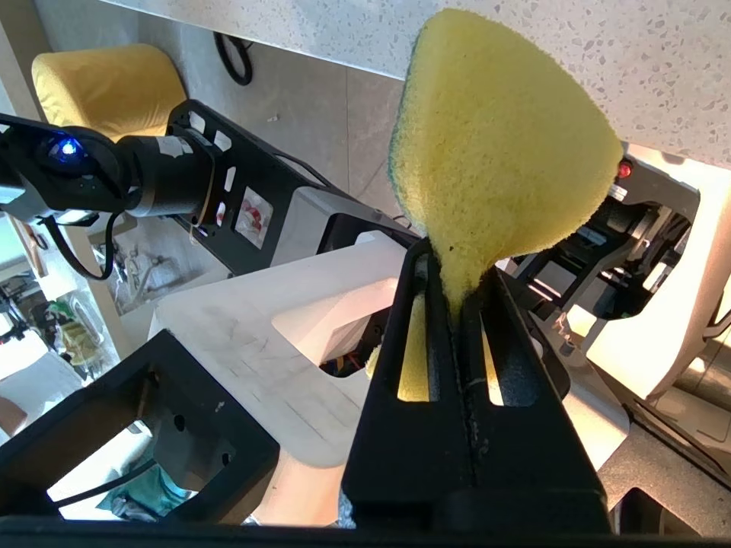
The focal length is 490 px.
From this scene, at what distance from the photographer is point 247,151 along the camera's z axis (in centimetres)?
55.4

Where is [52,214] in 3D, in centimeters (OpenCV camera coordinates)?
(-28.0, -5.4, 45.9)

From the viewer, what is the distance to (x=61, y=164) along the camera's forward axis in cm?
45.7

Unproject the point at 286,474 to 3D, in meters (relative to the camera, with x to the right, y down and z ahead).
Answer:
(-0.036, 0.092, 0.226)

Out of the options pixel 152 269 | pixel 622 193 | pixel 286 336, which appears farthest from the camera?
pixel 152 269

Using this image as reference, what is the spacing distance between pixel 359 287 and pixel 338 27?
0.196 meters

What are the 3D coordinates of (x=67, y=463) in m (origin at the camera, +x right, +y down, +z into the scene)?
(-0.146, 0.093, 0.249)

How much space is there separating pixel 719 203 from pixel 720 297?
211mm

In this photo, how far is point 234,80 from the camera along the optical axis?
1.929 metres

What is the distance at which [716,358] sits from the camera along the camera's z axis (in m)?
1.115

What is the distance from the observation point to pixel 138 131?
2.112 metres

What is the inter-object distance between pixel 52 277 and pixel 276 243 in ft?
4.591

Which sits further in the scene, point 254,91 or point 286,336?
point 254,91

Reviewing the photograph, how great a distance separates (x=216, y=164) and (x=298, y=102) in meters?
1.320

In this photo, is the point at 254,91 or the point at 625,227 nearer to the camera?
the point at 625,227

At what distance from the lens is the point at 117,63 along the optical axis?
2.036 m

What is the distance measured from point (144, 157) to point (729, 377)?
1305 millimetres

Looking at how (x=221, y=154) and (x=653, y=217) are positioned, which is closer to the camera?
(x=221, y=154)

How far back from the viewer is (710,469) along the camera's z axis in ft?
1.058

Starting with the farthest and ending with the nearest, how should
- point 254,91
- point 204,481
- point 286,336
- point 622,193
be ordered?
point 254,91 > point 622,193 > point 286,336 > point 204,481

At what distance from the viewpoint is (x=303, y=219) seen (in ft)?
1.675

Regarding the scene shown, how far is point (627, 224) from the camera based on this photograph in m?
0.926

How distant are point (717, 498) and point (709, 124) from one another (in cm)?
26.5
